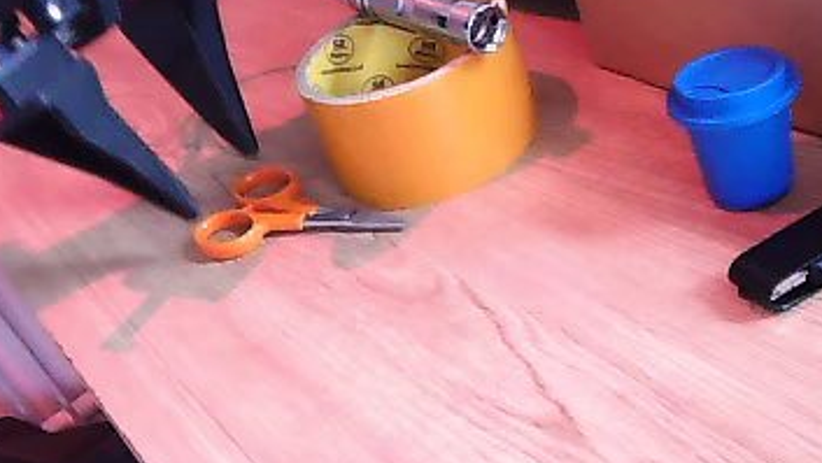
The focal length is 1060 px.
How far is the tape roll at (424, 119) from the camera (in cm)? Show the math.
Actual size ≈ 8.1 cm
Edges: (318, 126), (530, 84)
Size in pixels = √((530 - 318)² + (126 - 84)²) = 216 px
Distance from the camera = focal length · actual size / size in pixels = 1060 · 8.1 / 216 = 39.8 cm
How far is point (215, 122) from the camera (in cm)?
43.5
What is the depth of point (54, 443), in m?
1.04
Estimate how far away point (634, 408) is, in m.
0.29
